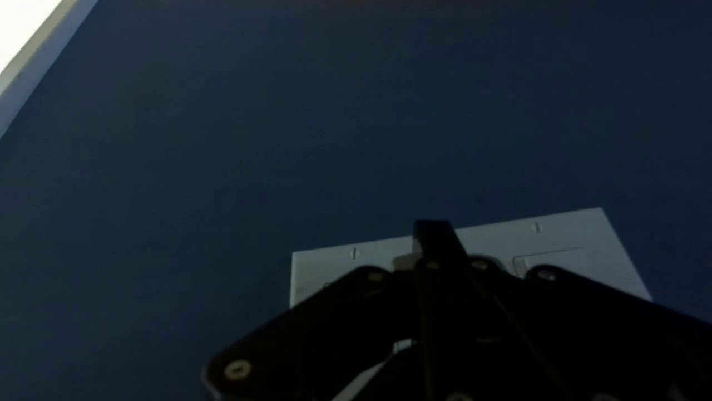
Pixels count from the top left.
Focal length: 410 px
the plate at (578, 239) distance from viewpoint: 0.199 m.
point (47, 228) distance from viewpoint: 0.289 m.
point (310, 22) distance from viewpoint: 0.387 m.
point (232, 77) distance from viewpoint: 0.356 m.
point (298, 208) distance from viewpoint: 0.249 m.
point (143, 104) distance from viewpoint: 0.359 m.
